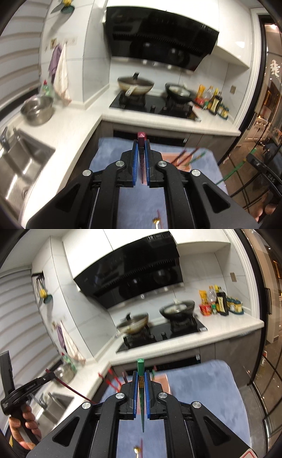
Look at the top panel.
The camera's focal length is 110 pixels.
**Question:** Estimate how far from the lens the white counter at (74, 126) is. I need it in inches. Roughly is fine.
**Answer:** 21 inches from the camera.

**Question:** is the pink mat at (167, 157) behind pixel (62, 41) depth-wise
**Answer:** no

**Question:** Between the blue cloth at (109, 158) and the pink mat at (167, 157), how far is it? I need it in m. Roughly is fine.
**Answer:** They're about 0.27 meters apart.

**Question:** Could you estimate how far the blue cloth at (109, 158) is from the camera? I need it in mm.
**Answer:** I'd estimate 469 millimeters.

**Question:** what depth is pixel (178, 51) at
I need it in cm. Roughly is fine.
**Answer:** Its depth is about 84 centimeters.

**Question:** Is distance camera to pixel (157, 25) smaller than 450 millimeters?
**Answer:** no

